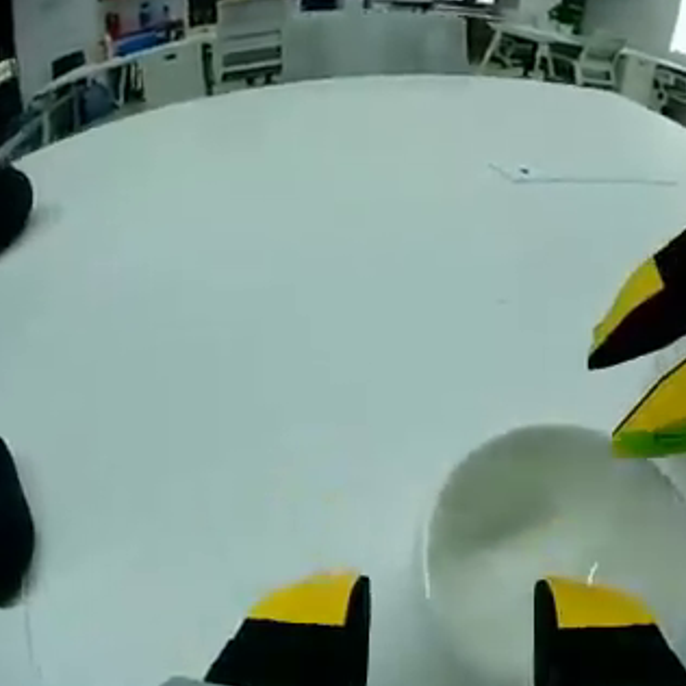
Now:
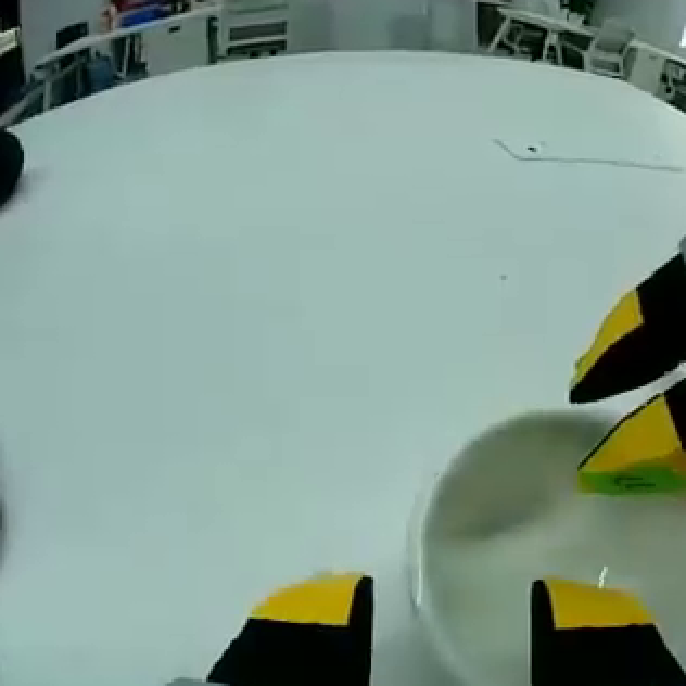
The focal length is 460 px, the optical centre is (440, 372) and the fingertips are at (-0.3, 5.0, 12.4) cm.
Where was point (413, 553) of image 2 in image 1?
[420, 554]
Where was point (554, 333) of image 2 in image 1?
[548, 348]
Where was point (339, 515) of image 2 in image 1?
[349, 522]
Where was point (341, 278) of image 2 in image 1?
[347, 307]
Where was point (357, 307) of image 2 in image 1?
[362, 334]
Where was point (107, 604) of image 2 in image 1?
[136, 616]
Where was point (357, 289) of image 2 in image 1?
[362, 317]
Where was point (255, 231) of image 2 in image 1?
[263, 264]
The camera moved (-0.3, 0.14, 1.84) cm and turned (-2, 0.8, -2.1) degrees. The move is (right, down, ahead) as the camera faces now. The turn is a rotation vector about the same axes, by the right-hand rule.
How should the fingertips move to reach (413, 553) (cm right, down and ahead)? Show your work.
Match in image 1: (420, 554)
Lens distortion: small
With the camera's turn undone = (420, 554) rotated by (2, -0.8, 2.1) degrees = (408, 535)
Shift in y = 535 - 553 = -18 px
Pixels from centre = 535 - 372 = 163 px
Depth = (focal length × move down - pixels from centre × move ahead) / shift = (460 × 0.14 - 163 × 1.84) / (-18) = (64.4 - 299.92) / (-18) = -235.52 / (-18) = 13.1 cm
Right of the camera ≈ -0.8 cm
Down from the camera ≈ 5.5 cm
Offset = (right, down, depth) - fingertips = (-0.8, 5.5, 13.1) - (-0.3, 5.0, 12.4) = (-0.5, 0.5, 0.7) cm
If I closed now, would that point be between the fingertips? maybe
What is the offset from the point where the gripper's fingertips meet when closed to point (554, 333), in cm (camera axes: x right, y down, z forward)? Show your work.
Match in image 1: (548, 348)
Lens distortion: too large to triangulate
Depth by eye ≈ 26.6 cm
Right of the camera ≈ 6.8 cm
Down from the camera ≈ -2.3 cm
Offset = (right, down, depth) - fingertips = (6.8, -2.3, 26.6) - (-0.3, 5.0, 12.4) = (7.1, -7.3, 14.2) cm
If I closed now, would that point be between the fingertips? no
